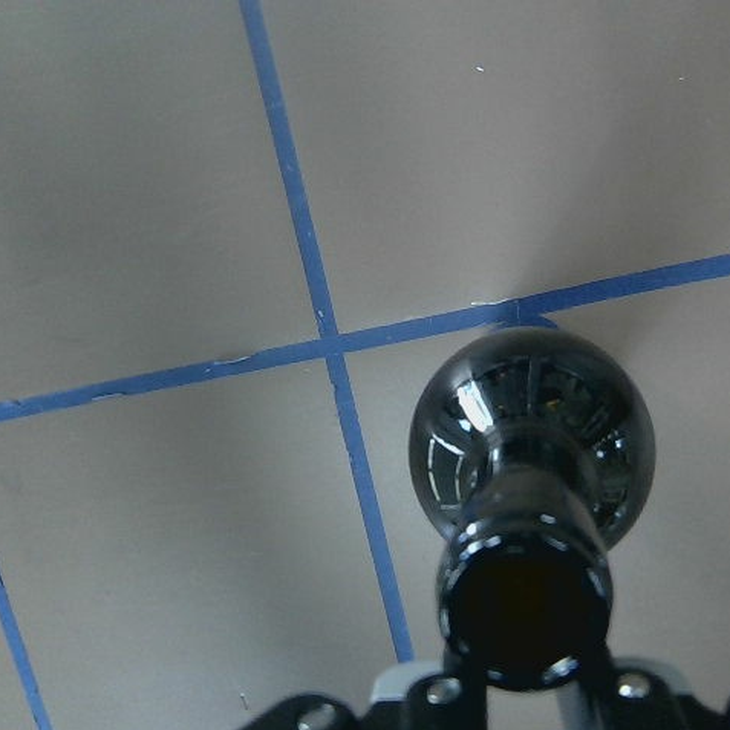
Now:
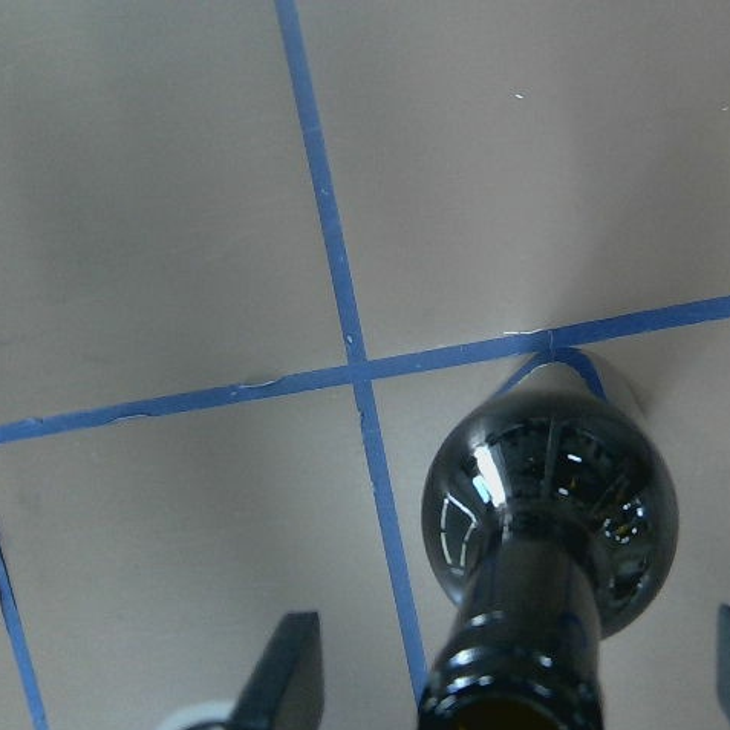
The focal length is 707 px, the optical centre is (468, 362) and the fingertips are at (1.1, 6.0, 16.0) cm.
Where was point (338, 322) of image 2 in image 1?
[309, 297]
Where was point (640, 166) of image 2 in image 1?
[600, 137]
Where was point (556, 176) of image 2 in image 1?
[518, 149]
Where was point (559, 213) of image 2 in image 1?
[522, 185]
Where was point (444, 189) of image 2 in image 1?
[409, 163]
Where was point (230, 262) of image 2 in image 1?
[198, 240]
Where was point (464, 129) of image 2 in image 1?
[427, 103]
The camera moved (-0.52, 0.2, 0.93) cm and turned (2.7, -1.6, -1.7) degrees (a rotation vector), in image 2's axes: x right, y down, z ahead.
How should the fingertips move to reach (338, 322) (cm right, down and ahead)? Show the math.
Same point in image 1: (309, 297)
Lens distortion: small
With the camera's turn undone = (309, 297) rotated by (-2.7, 1.6, 1.7) degrees = (332, 326)
Parallax in x = 332 - 338 = -6 px, too small to triangulate
Depth by eye ≈ 35.9 cm
Right of the camera = (x - centre x) × depth / focal length = (338 - 468) × 35.9 / 707 = -6.6 cm
Down from the camera = (y - centre y) × depth / focal length = (322 - 362) × 35.9 / 707 = -2.0 cm
Offset = (right, down, depth) - fingertips = (-6.6, -2.0, 35.9) - (1.1, 6.0, 16.0) = (-7.7, -8.0, 19.9) cm
Between the fingers? no
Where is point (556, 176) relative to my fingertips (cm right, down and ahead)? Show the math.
Same point in image 1: (518, 149)
Lens distortion: small
With the camera's turn undone = (518, 149) rotated by (-2.7, 1.6, 1.7) degrees = (543, 186)
Parallax in x = 543 - 556 = -13 px
Pixels from centre = 543 - 468 = 75 px
Depth = (focal length × move right - pixels from centre × move ahead) / parallax = (707 × (-0.52) - 75 × 0.93) / (-13) = (-367.64 - 69.75) / (-13) = -437.39 / (-13) = 33.6 cm
Right of the camera = (x - centre x) × depth / focal length = (556 - 468) × 33.6 / 707 = 4.2 cm
Down from the camera = (y - centre y) × depth / focal length = (176 - 362) × 33.6 / 707 = -8.8 cm
Offset = (right, down, depth) - fingertips = (4.2, -8.8, 33.6) - (1.1, 6.0, 16.0) = (3.1, -14.8, 17.6) cm
Between the fingers? no
